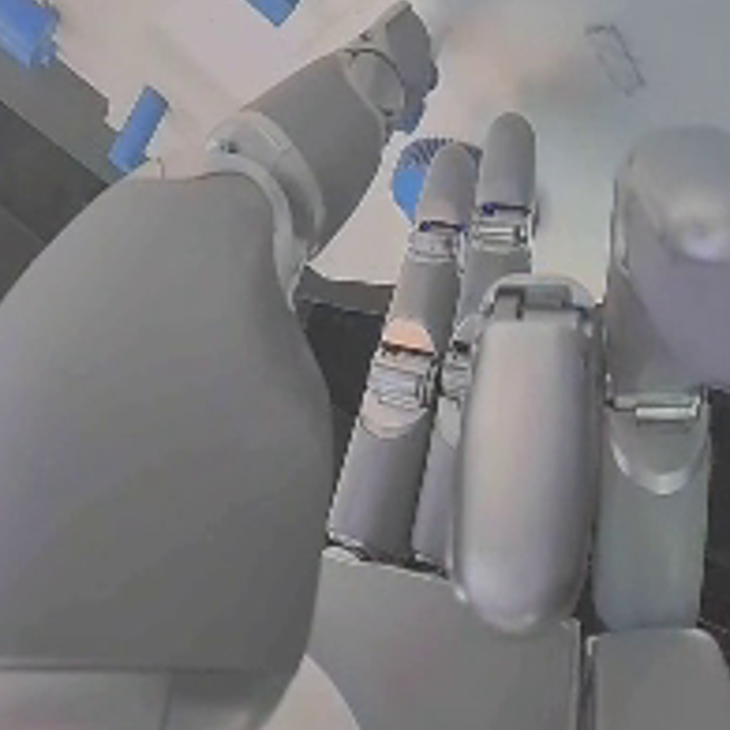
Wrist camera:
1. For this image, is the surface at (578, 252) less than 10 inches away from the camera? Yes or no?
Yes
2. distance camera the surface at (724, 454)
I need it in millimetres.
Around 599 millimetres
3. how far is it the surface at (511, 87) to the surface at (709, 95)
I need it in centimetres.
Around 5.6 centimetres
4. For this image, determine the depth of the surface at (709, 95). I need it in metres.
Around 0.103 metres
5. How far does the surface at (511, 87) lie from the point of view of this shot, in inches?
Around 5.3 inches
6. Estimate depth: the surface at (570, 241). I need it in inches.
Around 7.2 inches
